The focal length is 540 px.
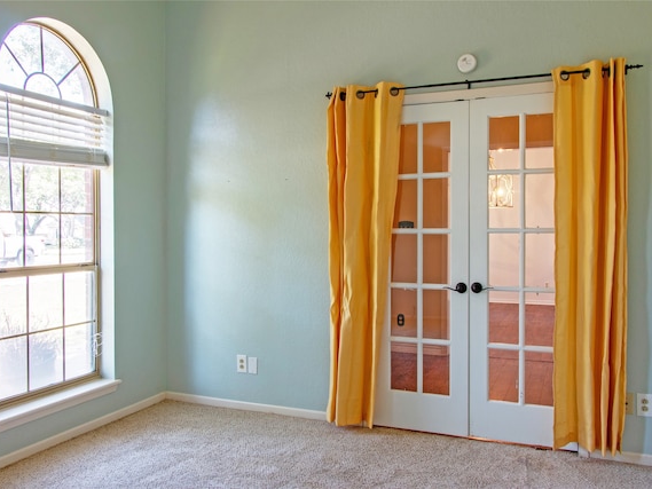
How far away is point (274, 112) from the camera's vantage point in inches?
146

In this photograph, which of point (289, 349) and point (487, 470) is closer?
point (487, 470)

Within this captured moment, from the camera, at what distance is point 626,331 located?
9.50ft

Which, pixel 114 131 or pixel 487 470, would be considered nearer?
pixel 487 470

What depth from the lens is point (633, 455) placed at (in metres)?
2.94

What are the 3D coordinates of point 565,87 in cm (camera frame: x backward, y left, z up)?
(-295, -131, 86)

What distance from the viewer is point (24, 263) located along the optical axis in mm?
3085

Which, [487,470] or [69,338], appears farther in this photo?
[69,338]

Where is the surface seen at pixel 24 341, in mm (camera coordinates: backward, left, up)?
(-3094, 1748, -565)

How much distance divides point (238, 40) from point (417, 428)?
2.89 metres

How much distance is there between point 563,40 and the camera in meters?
3.04

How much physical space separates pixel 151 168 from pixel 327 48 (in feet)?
4.97

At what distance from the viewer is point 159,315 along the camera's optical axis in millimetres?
3985

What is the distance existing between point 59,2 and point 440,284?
283cm

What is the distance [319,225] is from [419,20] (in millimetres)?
1433

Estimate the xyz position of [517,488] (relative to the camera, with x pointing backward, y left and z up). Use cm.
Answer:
(-265, -94, -120)

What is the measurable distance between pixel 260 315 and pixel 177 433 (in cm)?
93

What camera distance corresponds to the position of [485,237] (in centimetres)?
320

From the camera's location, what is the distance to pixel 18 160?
299cm

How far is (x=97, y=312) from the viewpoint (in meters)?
3.60

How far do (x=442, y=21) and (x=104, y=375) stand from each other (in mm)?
3171
